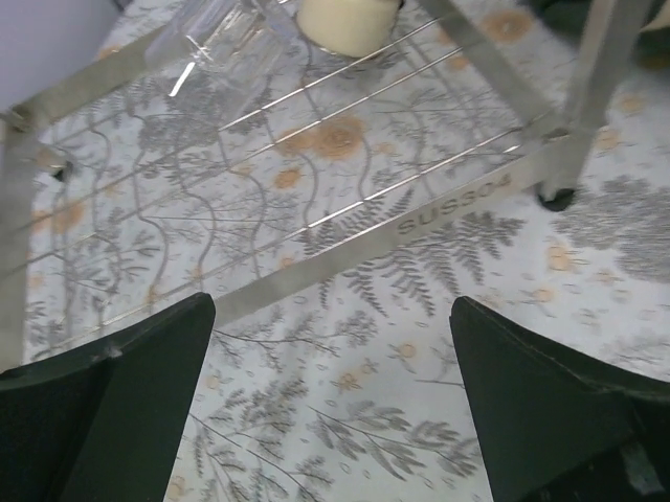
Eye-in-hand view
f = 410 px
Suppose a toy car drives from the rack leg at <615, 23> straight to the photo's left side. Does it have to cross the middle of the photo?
Yes
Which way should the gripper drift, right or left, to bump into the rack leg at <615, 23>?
Right
